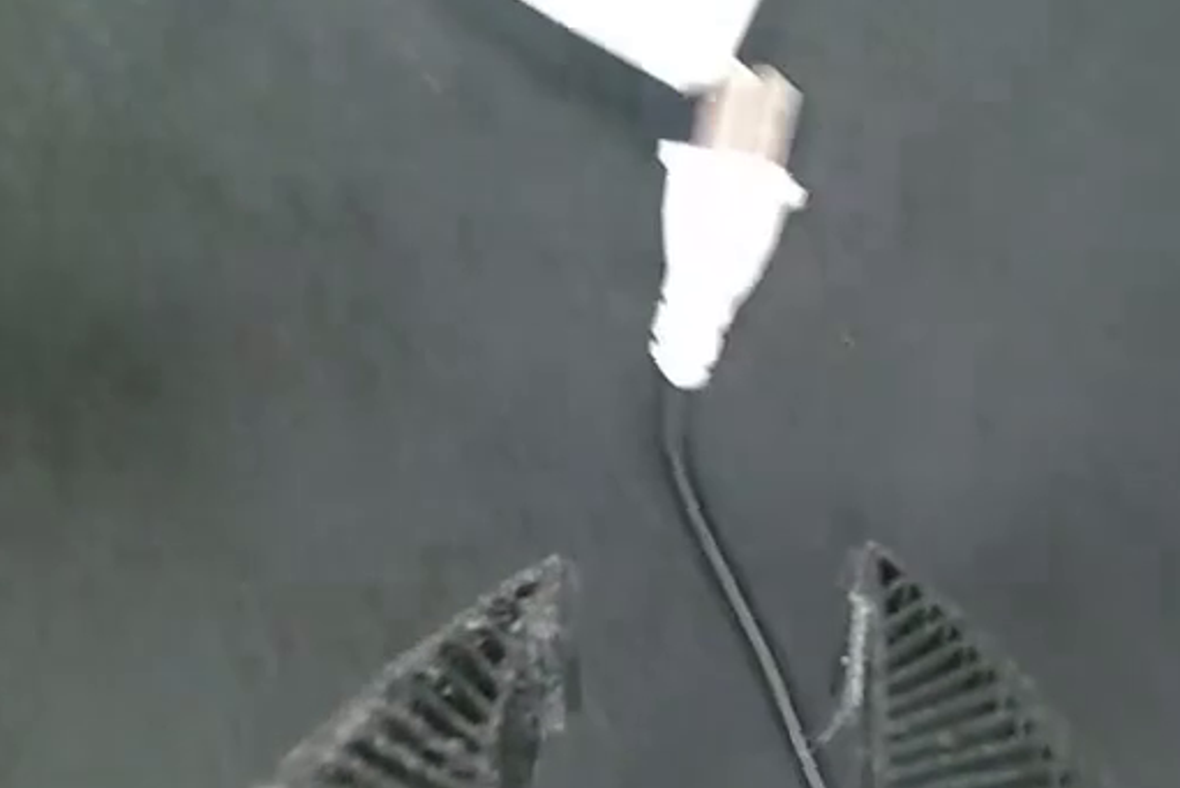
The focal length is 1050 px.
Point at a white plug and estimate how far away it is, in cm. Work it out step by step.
Location: (733, 195)
Endpoints: (725, 333), (736, 69)
Size in pixels = √((736 − 725)² + (333 − 69)²) = 264 px
Real size ≈ 4.8 cm
Depth = focal length × real size / size in pixels = 1050 × 4.8 / 264 = 19.1 cm
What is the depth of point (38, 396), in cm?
19.0
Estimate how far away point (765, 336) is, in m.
0.205
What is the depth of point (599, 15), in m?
0.174
